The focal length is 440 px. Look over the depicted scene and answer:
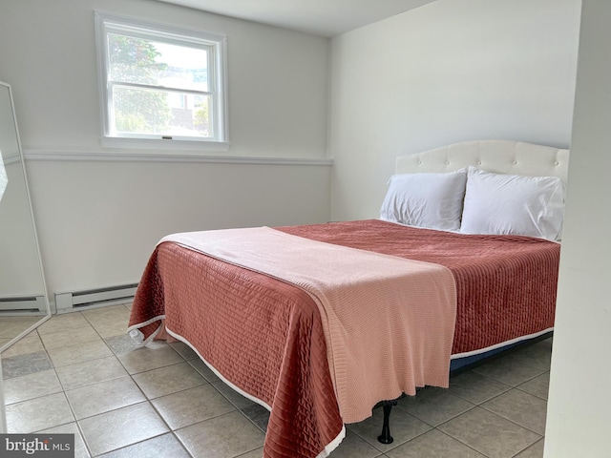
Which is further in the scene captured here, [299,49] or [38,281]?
[299,49]

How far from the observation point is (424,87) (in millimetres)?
3496

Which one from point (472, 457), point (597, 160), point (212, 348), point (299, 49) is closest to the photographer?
point (597, 160)

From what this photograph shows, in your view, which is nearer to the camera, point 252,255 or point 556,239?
point 252,255

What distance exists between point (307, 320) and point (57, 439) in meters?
1.08

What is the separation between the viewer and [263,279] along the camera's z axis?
1666 mm

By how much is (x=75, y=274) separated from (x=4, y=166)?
2.94ft

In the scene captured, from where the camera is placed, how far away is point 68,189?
3.13 m

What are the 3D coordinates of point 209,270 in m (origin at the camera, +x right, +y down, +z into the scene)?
(-0.43, 0.18, 1.96)

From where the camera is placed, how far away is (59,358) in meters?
2.38

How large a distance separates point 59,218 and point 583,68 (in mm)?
3311

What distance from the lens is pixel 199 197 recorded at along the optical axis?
12.1ft

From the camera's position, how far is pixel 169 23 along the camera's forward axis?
3430 mm

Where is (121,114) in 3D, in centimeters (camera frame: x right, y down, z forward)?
(-141, -88, 338)

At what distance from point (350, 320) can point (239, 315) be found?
499 mm

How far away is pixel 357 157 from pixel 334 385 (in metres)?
3.03

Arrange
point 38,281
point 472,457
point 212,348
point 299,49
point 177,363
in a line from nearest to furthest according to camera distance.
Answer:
point 472,457, point 212,348, point 177,363, point 38,281, point 299,49

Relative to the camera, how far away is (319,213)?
4.45m

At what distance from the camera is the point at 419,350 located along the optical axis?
164 cm

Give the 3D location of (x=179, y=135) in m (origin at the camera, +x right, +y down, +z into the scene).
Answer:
(-1.04, -0.77, 3.65)

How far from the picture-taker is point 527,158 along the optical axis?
2.77 m

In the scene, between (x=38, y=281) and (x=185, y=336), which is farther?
(x=38, y=281)

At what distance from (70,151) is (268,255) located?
1.94 meters
